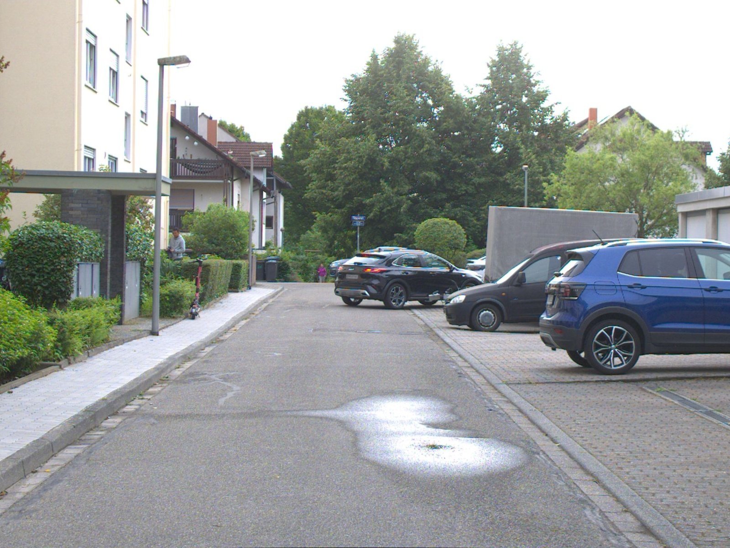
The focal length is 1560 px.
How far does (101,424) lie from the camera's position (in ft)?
43.4

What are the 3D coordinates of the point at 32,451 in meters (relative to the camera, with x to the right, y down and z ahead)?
(-2.35, 1.24, 11.01)

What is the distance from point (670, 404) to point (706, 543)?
7.59 m

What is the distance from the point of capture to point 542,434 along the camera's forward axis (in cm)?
1301

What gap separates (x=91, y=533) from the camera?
27.9ft

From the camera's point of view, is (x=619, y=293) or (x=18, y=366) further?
(x=619, y=293)

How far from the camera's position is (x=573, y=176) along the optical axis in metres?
69.8

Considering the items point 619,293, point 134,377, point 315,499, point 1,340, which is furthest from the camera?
point 619,293

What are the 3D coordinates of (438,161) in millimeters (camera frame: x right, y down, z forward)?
(3316, -5049, 70766)

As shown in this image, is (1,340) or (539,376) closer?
(1,340)

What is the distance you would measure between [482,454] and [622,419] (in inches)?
116

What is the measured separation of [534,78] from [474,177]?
532 cm

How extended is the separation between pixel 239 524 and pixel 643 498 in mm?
2616

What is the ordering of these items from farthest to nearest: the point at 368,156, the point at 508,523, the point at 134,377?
the point at 368,156, the point at 134,377, the point at 508,523

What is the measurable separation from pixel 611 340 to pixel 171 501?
9831mm

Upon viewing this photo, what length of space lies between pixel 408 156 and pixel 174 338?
45.9 meters

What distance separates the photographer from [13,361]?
1470cm

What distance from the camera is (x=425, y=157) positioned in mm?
69700

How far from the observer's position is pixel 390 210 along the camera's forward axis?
69.5m

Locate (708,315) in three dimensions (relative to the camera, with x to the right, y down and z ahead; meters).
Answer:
(4.00, 0.48, 18.26)

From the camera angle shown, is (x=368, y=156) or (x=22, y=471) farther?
(x=368, y=156)

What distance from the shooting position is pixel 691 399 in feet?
52.8

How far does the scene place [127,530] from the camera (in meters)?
8.54
